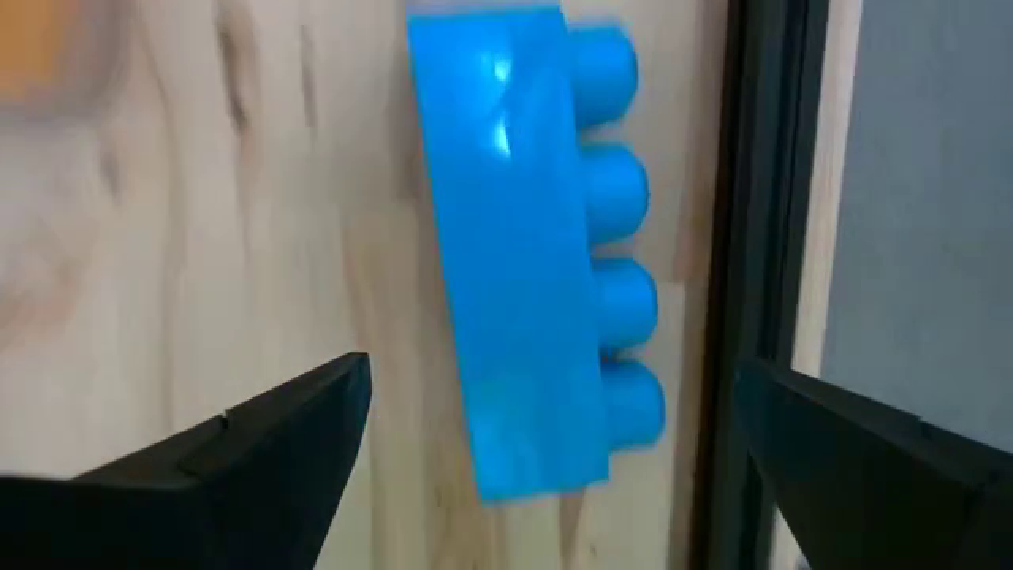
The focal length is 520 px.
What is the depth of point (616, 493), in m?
0.19
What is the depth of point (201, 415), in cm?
16.3
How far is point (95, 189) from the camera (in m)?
0.15
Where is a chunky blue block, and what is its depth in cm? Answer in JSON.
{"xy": [546, 309], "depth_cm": 14.0}
